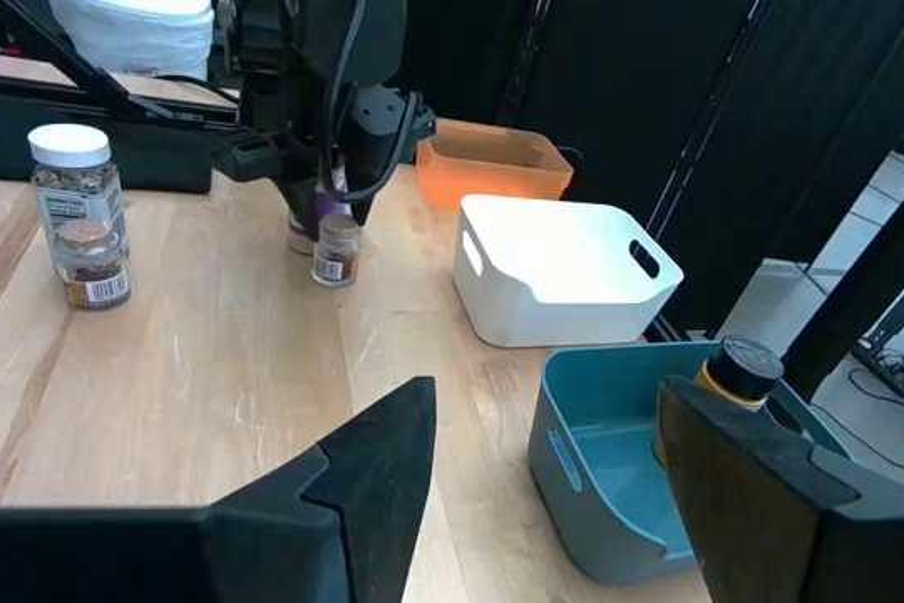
To slide the spice jar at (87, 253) toward the dark lid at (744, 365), which way should I push it, left or right, from the camera's view?

right

Calling sorted(objects, key=lambda o: o.y) on pixel coordinates with y pointing down, which is last, the spice jar or the dark lid?

the dark lid

From the camera's point of view, which way should the gripper move to reach the spice jar, right or left?

left

If you counted objects on each side of the photo's vertical midline, which side's count, right or left, would leave out the blue bin at (623, 533)?

left

For someone behind the camera facing the same way, is the blue bin at (623, 533) on their right-hand side?

yes

If a printed copy of the photo were rotated by 180 degrees once, where would the dark lid be, left or right?

left

